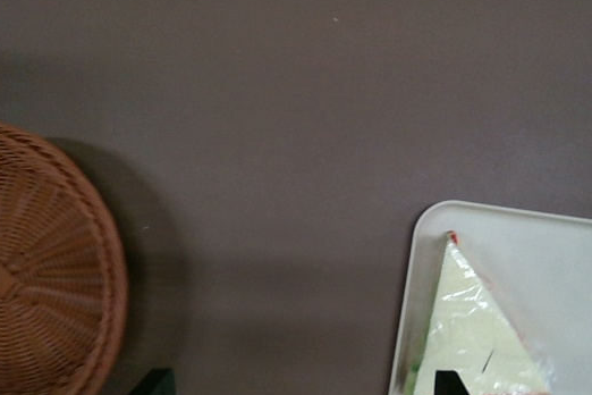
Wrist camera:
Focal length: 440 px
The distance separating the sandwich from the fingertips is 27 centimetres.
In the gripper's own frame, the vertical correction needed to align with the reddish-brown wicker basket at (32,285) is 4 centimetres down.
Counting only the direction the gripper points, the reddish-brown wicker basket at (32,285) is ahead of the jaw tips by 25 centimetres.
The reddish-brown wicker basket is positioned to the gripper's left.
